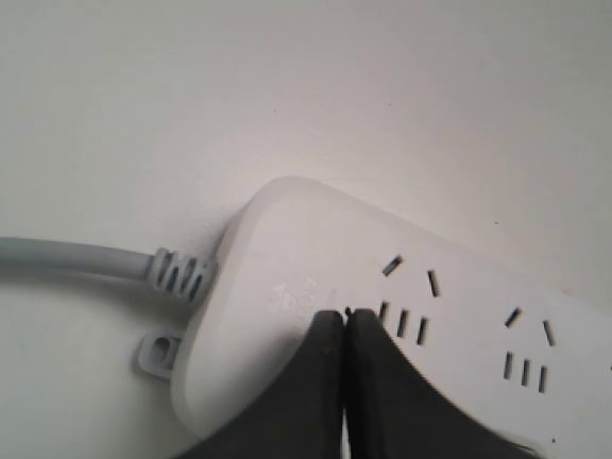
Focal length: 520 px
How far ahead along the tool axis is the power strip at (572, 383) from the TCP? 3.4 centimeters
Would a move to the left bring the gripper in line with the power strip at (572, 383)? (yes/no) no
